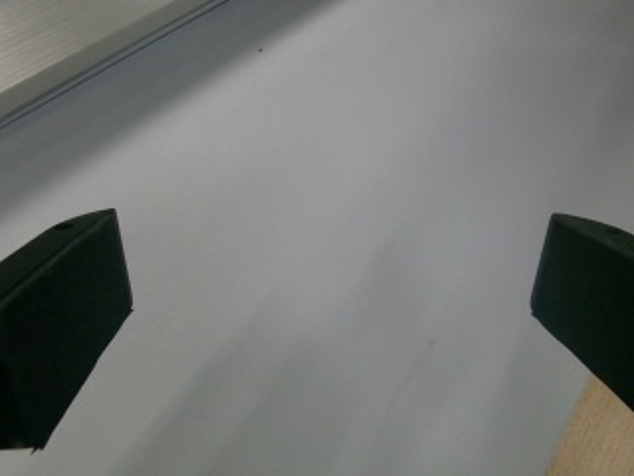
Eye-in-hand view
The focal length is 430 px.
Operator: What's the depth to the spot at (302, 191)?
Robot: 0.174 meters
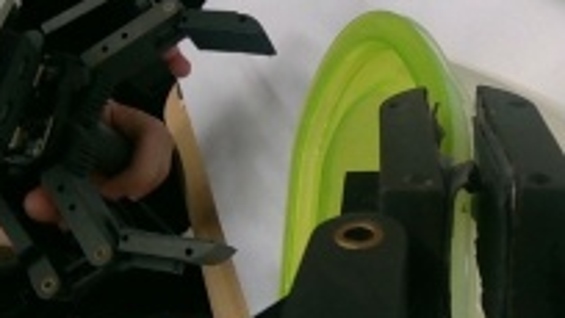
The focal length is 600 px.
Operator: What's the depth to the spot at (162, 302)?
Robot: 0.501 meters
